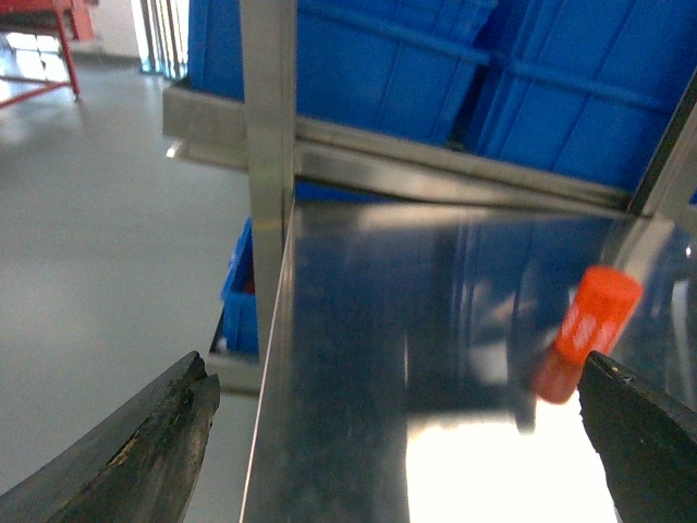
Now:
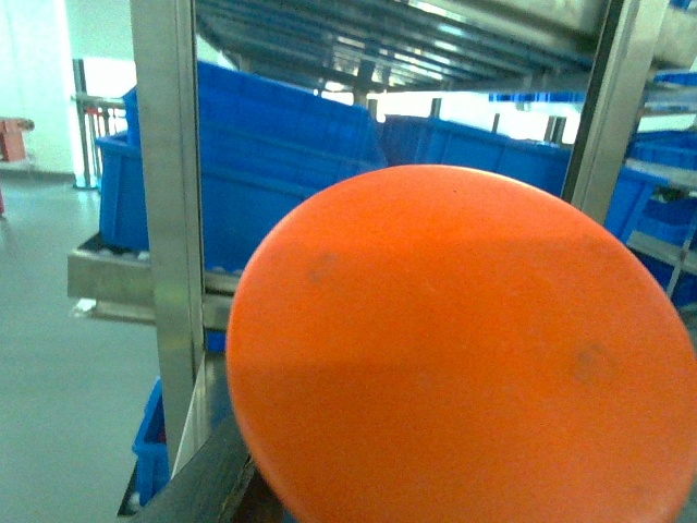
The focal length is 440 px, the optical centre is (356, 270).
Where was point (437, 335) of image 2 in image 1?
out of view
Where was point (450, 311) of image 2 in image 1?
out of view
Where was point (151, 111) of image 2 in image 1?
out of view
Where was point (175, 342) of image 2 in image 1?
[267, 186]
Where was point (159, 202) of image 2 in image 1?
[256, 25]
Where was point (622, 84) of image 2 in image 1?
out of view
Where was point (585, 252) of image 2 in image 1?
out of view
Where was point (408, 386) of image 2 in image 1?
out of view
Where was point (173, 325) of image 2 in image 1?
[265, 167]
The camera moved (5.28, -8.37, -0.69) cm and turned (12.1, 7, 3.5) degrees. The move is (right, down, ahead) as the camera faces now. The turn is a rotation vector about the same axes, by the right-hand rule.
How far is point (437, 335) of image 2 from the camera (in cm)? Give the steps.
Same point in image 1: out of view, so can't triangulate
Depth ≈ 6.7 cm
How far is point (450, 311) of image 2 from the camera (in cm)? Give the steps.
Same point in image 1: out of view, so can't triangulate
Depth ≈ 6.8 cm
